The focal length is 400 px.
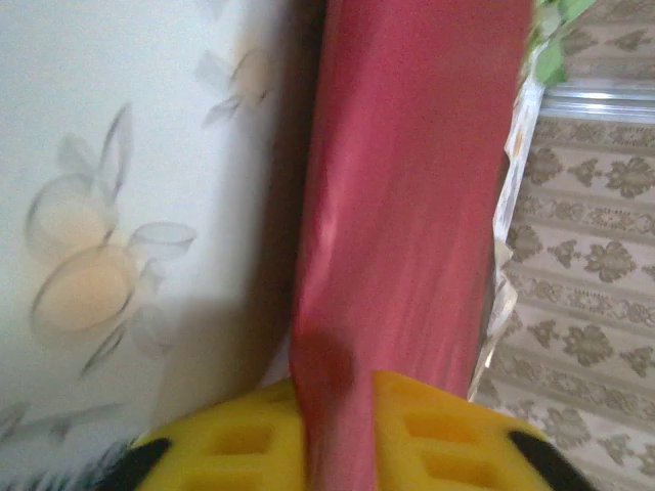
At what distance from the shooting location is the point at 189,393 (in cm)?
7.4

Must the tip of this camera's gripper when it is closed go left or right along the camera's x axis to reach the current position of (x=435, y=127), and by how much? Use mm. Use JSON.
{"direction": "right", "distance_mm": 33}

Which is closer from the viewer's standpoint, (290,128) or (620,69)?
(290,128)

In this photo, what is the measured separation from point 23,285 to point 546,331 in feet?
2.47

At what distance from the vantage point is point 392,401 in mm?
75

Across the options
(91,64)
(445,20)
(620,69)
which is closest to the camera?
(91,64)

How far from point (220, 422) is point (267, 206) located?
42mm

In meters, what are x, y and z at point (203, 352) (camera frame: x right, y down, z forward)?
(-0.024, 0.020, 0.075)

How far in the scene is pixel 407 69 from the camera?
4.12 inches

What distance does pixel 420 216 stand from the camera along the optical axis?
13.8 centimetres

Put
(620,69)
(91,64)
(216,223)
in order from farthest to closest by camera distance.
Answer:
(620,69) → (216,223) → (91,64)

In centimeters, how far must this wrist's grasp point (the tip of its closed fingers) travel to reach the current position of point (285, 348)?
1.7

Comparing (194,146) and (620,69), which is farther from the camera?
(620,69)

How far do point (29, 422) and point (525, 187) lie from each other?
77.7 cm

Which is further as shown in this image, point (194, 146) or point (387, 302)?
point (387, 302)

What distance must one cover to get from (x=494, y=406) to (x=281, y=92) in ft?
2.45

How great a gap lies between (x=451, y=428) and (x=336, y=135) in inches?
2.36

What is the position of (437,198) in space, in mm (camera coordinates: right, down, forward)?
(40, -18, 151)

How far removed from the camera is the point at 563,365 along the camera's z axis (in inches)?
25.67

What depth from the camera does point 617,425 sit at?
61.1cm

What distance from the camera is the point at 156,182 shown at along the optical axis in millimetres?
57

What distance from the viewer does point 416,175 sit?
0.417 feet

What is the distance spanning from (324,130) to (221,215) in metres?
0.03

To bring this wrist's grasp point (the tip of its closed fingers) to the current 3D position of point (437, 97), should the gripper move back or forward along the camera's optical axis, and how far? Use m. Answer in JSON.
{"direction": "forward", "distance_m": 0.035}

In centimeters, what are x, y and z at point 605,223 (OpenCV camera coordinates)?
(45.2, -3.7, 65.0)

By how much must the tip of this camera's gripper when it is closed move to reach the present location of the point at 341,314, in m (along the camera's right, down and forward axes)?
(0.001, -0.017, 0.005)

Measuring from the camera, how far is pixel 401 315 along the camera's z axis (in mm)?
138
